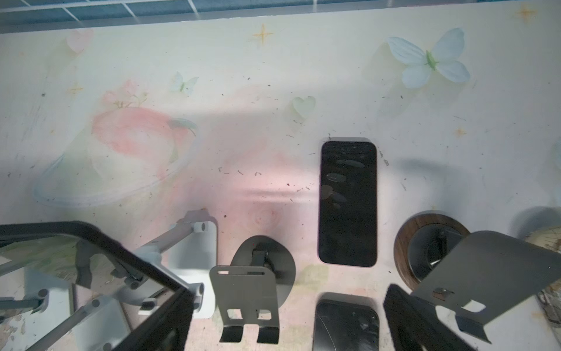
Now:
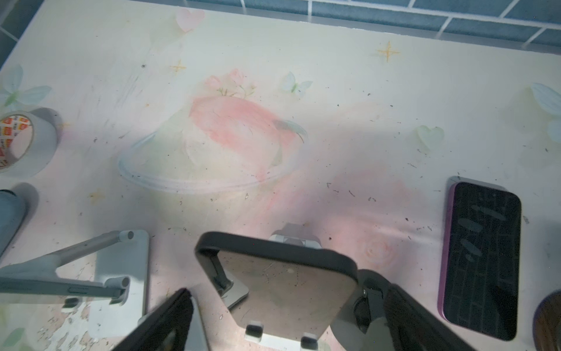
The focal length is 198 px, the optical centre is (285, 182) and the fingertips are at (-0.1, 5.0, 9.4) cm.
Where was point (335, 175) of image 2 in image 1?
[225, 159]
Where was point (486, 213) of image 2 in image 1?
[348, 164]
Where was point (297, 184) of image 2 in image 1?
[193, 175]
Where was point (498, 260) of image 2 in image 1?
[360, 202]
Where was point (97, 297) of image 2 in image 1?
[16, 309]
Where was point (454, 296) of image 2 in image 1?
[327, 241]
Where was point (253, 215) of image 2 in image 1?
[158, 211]
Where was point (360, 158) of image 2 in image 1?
[245, 139]
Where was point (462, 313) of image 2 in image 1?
[334, 254]
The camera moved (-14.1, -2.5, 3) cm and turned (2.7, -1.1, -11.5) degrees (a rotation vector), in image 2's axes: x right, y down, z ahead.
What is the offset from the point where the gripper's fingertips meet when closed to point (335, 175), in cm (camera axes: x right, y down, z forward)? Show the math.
In image 1: (225, 159)
Lens distortion: small
Without the rotation = (225, 159) rotated by (-2.7, 1.1, 11.5) degrees = (234, 157)
Disparity in x = 234 − 335 = -101 px
Pixels from centre = 234 − 285 = -51 px
Depth = (focal length × move right − pixels from centre × move ahead) / disparity = (198 × (-14.1) − (-51) × 3) / (-101) = (-2791.8 − (-153)) / (-101) = -2638.8 / (-101) = 26.1 cm
Right of the camera = (x − centre x) × depth / focal length = (335 − 285) × 26.1 / 198 = 6.6 cm
Down from the camera = (y − centre y) × depth / focal length = (175 − 182) × 26.1 / 198 = -0.9 cm
Offset = (right, down, depth) − fingertips = (6.6, -0.9, 26.1) − (-0.1, 5.0, 9.4) = (6.7, -5.9, 16.7) cm
Is that point where the fingertips would close? no
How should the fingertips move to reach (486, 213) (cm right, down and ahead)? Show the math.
In image 1: (348, 164)
Lens distortion: small
Without the rotation = (348, 164) rotated by (-2.7, 1.1, 11.5) degrees = (353, 187)
Disparity in x = 353 − 486 = -133 px
Pixels from centre = 353 − 285 = 68 px
Depth = (focal length × move right − pixels from centre × move ahead) / disparity = (198 × (-14.1) − 68 × 3) / (-133) = (-2791.8 − 204) / (-133) = -2995.8 / (-133) = 22.5 cm
Right of the camera ≈ 22.9 cm
Down from the camera ≈ 3.2 cm
Offset = (right, down, depth) − fingertips = (22.9, 3.2, 22.5) − (-0.1, 5.0, 9.4) = (23.0, -1.8, 13.1) cm
Is that point where the fingertips would close? no
